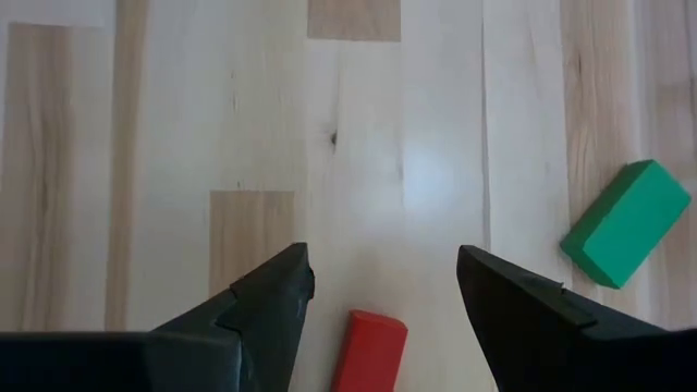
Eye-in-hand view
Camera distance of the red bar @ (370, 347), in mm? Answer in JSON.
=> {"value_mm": 149}
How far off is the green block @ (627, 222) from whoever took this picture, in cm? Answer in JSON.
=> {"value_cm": 16.7}
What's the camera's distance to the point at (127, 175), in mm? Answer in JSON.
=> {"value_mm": 156}
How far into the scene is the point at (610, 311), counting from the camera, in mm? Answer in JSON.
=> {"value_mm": 66}
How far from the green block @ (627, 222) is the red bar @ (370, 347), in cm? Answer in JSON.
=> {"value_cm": 13.5}
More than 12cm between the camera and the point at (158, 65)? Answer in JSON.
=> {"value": true}
